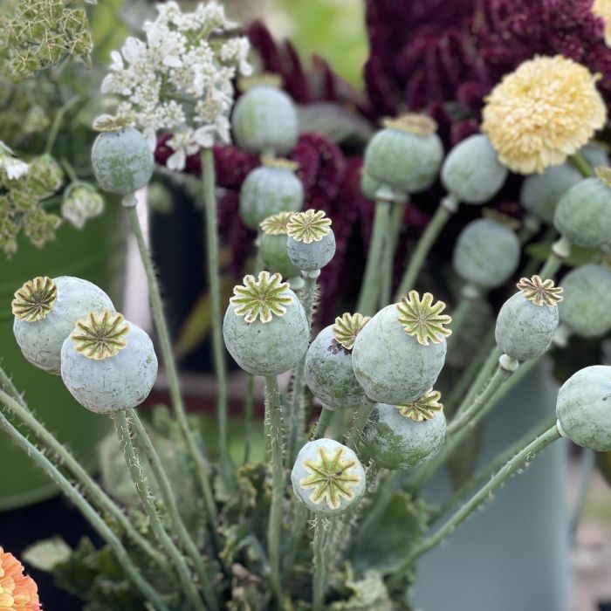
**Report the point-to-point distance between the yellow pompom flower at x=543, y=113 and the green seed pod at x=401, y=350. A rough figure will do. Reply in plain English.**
The distance separating the yellow pompom flower at x=543, y=113 and the green seed pod at x=401, y=350 is roughly 244 mm.

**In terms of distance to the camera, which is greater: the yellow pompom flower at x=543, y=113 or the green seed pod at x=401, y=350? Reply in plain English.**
Of the yellow pompom flower at x=543, y=113 and the green seed pod at x=401, y=350, the one with the larger depth is the yellow pompom flower.

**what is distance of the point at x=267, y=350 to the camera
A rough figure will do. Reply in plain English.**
The point at x=267, y=350 lies at roughly 539 mm from the camera.

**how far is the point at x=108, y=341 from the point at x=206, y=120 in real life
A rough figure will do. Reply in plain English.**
The point at x=206, y=120 and the point at x=108, y=341 are 217 mm apart.

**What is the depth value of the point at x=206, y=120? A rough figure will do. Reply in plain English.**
In this image, the depth of the point at x=206, y=120 is roughly 715 mm.

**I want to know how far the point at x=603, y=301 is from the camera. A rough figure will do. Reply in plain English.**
The depth of the point at x=603, y=301 is 713 mm.

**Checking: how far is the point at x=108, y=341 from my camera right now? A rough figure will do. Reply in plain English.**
In this image, the depth of the point at x=108, y=341 is roughly 532 mm.

